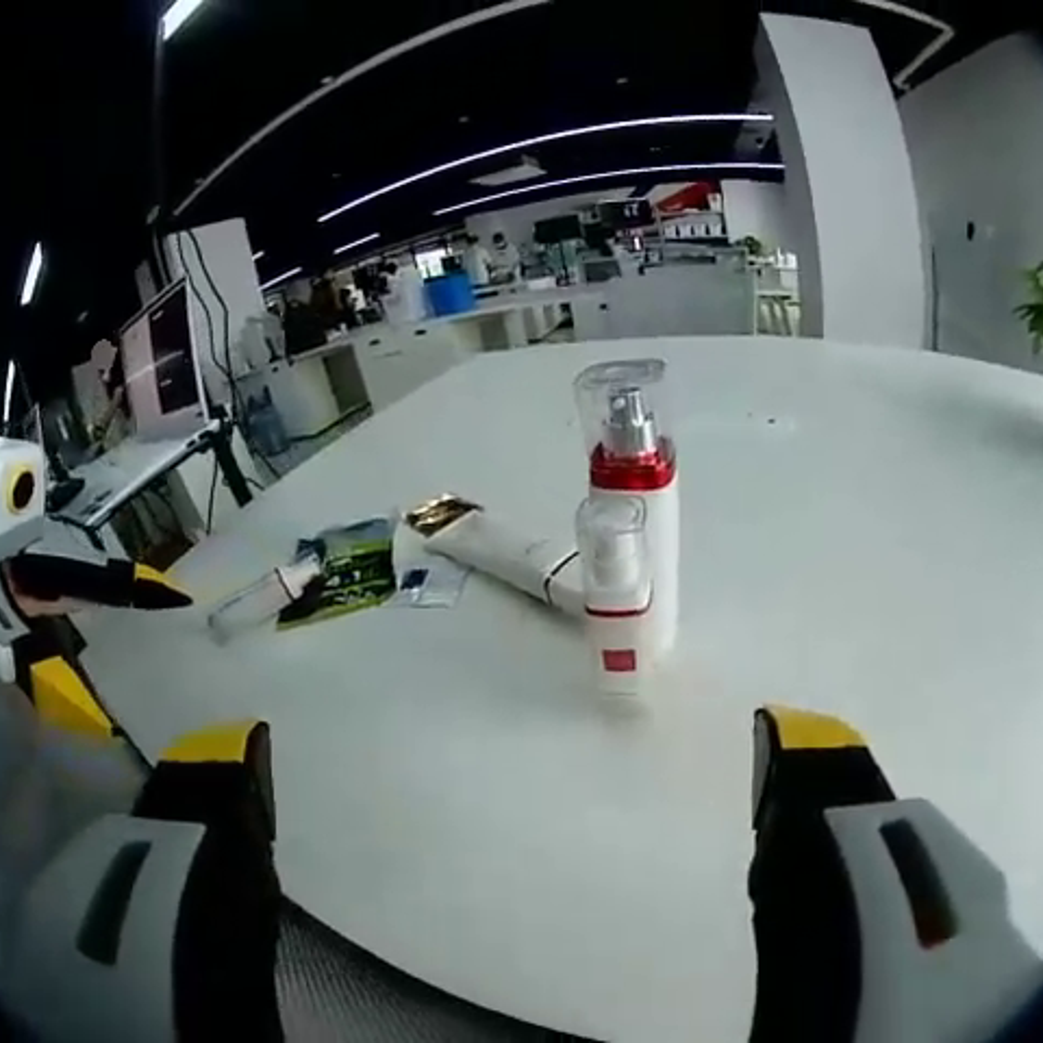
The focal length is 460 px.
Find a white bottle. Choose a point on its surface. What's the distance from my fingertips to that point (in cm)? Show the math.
Where the fingertips would meet: pixel (550, 706), depth ≈ 12.8 cm
White bottle: pixel (618, 596), depth ≈ 17.6 cm
Forward = object depth − fingertip depth = 17.6 − 12.8 = 4.8 cm
Right of the fingertips ≈ 3.1 cm
Down from the fingertips ≈ -2.5 cm
Straight-line distance = √(forward² + right² + down²) = √(4.8² + 3.1² + (-2.5)²) = 6.2 cm
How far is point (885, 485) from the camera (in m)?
0.335
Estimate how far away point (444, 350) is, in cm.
267.6
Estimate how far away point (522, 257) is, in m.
4.925
